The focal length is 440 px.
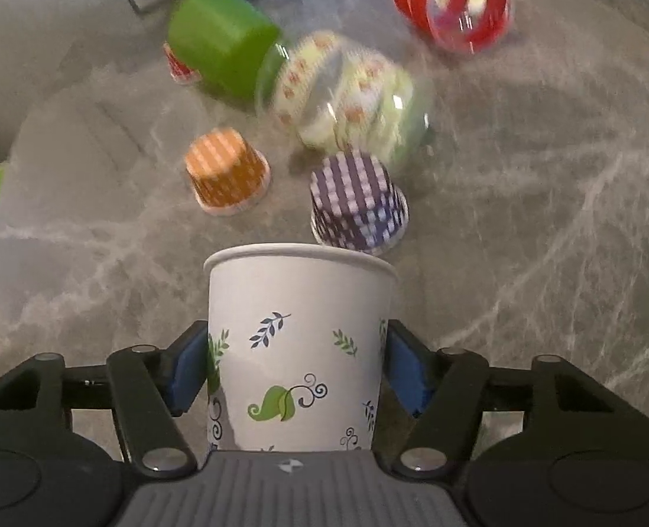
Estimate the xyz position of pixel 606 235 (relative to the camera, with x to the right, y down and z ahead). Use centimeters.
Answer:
(14.0, -1.1, 18.6)

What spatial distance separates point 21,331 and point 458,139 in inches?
12.23

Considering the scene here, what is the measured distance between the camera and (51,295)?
10.19 inches

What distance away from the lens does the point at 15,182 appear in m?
0.352

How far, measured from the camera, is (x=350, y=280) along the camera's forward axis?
0.373ft

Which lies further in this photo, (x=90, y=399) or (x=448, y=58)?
(x=448, y=58)

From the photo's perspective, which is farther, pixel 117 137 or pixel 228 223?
pixel 117 137

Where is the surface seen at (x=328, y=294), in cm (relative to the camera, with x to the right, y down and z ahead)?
(0.1, 0.8, 11.1)

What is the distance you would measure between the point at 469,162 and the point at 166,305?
0.605 ft

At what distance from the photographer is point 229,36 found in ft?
0.867

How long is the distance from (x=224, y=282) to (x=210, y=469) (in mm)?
67

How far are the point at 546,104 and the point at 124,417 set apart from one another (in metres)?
0.272

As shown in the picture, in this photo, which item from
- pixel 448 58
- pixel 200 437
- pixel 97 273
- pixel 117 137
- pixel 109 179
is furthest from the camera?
pixel 117 137

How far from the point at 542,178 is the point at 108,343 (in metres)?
0.257

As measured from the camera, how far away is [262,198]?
9.95 inches

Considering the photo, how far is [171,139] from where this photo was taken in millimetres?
307

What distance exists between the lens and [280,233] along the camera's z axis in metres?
0.237

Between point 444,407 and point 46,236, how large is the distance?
324 millimetres

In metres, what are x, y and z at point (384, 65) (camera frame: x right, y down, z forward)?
(0.031, -0.098, 0.203)

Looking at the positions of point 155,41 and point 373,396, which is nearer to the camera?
point 373,396

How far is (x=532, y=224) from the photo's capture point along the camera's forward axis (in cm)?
20.1

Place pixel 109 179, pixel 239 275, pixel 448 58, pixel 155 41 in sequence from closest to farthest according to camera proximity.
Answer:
1. pixel 239 275
2. pixel 448 58
3. pixel 109 179
4. pixel 155 41

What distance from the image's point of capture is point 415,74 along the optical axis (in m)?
0.277
